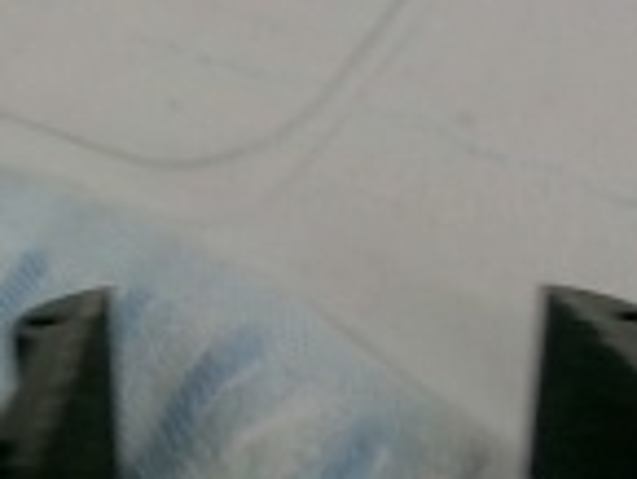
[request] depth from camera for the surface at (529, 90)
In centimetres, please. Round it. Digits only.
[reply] 15
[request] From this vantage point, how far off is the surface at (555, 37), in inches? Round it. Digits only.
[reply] 6
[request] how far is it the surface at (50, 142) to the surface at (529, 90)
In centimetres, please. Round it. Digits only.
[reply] 8
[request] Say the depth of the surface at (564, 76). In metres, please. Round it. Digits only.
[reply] 0.15
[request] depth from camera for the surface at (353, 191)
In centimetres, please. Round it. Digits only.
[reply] 15
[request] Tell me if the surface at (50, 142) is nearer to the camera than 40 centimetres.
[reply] Yes.
